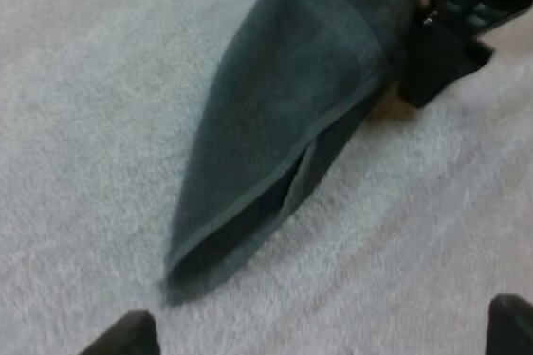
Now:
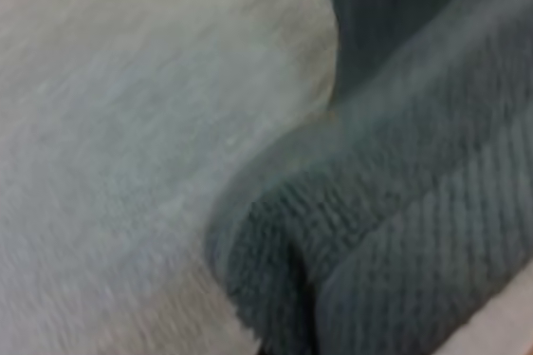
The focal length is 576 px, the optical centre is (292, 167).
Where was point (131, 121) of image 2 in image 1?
[151, 73]
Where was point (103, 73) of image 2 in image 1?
[120, 23]
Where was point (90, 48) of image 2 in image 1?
out of view
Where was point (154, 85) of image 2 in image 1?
[177, 40]
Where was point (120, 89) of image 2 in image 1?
[139, 40]
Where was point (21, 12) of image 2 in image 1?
out of view
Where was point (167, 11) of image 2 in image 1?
out of view
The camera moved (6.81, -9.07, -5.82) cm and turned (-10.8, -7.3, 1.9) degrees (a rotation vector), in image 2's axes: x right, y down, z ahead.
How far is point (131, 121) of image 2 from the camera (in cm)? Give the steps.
In image 1: (151, 73)
Lens distortion: small
Without the rotation = (151, 73) rotated by (10.8, 7.3, -1.9) degrees = (217, -36)
Shift in y = -36 − 121 = -157 px
Pixels from centre = -36 − 167 = -203 px
Depth = (focal length × move down − pixels from centre × move ahead) / shift = (576 × (-9.07) − (-203) × (-5.82)) / (-157) = (-5224.32 − 1181.46) / (-157) = -6405.78 / (-157) = 40.8 cm
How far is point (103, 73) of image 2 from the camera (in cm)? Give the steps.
In image 1: (120, 23)
Lens distortion: small
Without the rotation = (120, 23) rotated by (10.8, 7.3, -1.9) degrees = (182, -88)
Shift in y = -88 − 73 = -161 px
Pixels from centre = -88 − 167 = -255 px
Depth = (focal length × move down − pixels from centre × move ahead) / shift = (576 × (-9.07) − (-255) × (-5.82)) / (-161) = (-5224.32 − 1484.1) / (-161) = -6708.42 / (-161) = 41.7 cm
